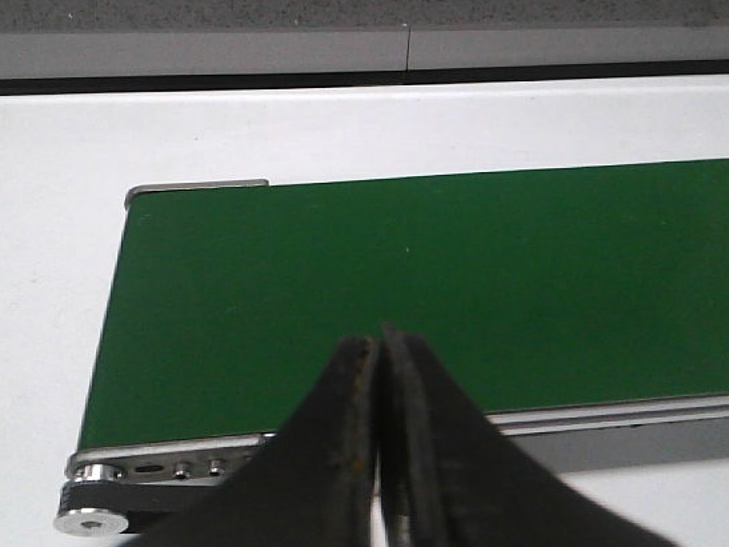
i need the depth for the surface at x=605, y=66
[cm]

Close to 55.5 cm.

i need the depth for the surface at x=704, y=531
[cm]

Close to 32.3 cm.

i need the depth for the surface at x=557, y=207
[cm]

Close to 36.5 cm.

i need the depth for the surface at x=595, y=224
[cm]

Close to 35.8 cm.

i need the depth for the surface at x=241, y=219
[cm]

Close to 35.9 cm.

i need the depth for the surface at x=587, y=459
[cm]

Close to 34.0 cm.

